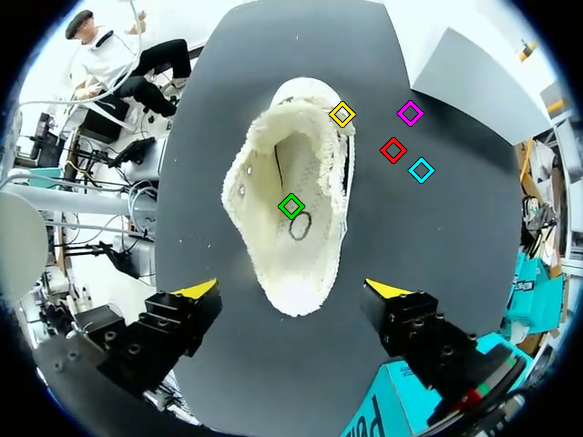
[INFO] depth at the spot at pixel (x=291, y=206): 21.2 cm
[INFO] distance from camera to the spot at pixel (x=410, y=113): 20.4 cm
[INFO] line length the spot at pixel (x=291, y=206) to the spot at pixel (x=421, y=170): 17.3 cm
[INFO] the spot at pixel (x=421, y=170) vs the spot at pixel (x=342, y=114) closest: the spot at pixel (x=342, y=114)
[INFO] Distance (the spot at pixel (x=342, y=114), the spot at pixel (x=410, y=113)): 15.5 cm
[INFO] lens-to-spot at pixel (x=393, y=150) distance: 20.8 cm
